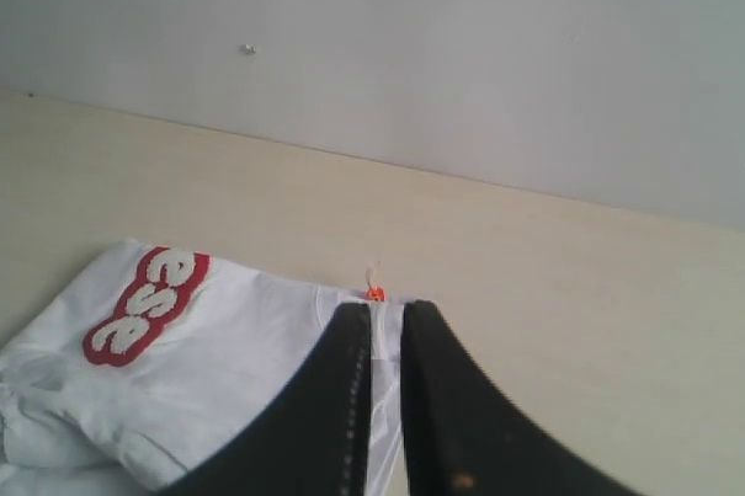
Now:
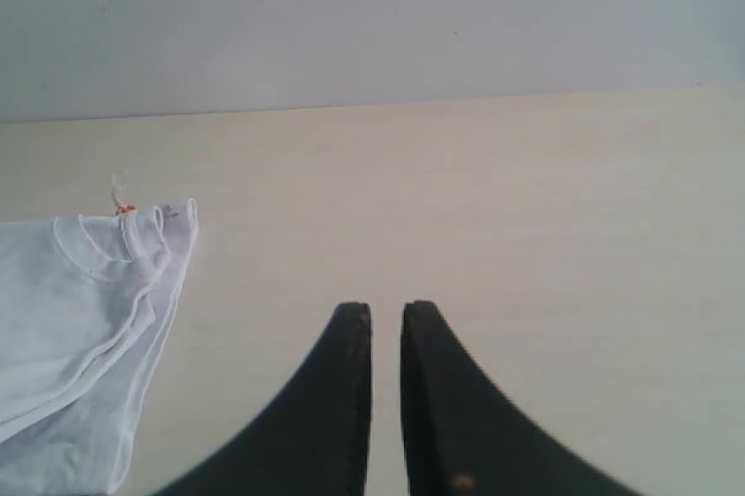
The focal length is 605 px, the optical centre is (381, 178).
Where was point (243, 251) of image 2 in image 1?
hidden
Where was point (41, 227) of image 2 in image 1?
[306, 294]
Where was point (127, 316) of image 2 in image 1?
hidden
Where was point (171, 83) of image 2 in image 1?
[432, 151]
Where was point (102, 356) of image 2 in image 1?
hidden
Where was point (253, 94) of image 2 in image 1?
[505, 177]
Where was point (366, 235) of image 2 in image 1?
[600, 399]
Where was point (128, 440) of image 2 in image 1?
out of view
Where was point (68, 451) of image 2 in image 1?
out of view
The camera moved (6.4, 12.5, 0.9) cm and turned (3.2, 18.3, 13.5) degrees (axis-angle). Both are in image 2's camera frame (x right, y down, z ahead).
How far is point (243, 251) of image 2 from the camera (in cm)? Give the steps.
In image 1: hidden, so can't triangulate
Depth ≈ 47.1 cm
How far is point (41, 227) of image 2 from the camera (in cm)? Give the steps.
In image 1: (306, 294)
Lens distortion: small
Corrected for the turn = (306, 294) rotated by (-3.2, -18.3, -13.5) degrees = (132, 382)
Disparity in y = 382 − 227 = 155 px
Pixels from centre = 382 − 178 = 204 px
Depth = (focal length × move down − pixels from centre × move ahead) / disparity = (605 × 12.5 − 204 × 0.9) / 155 = (7562.5 − 183.6) / 155 = 7378.9 / 155 = 47.6 cm
